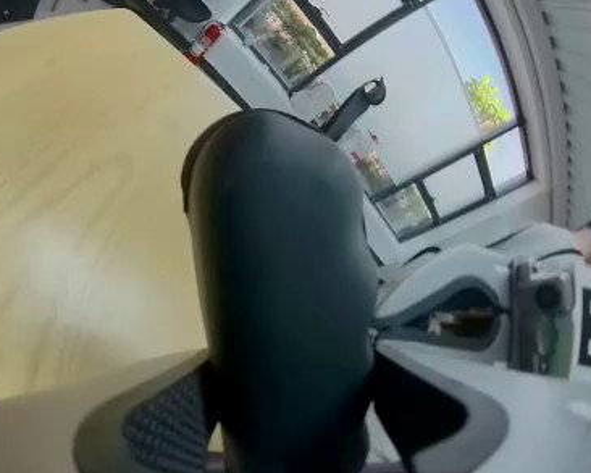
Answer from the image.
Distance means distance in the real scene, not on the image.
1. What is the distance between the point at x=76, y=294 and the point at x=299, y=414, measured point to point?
My estimate is 6.4 in.
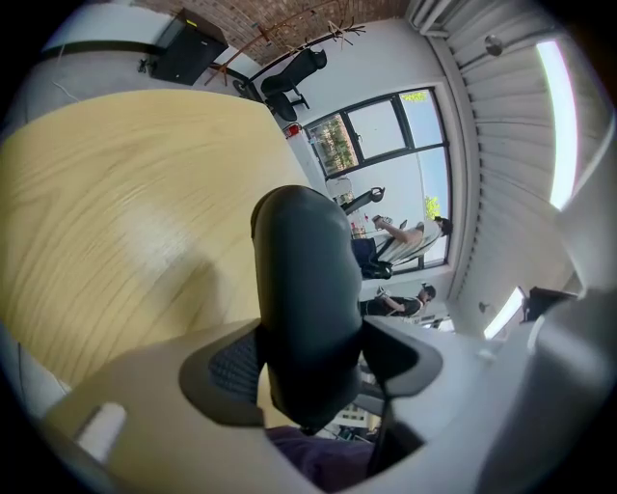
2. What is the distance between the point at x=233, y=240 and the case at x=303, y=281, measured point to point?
My estimate is 4.7 in.
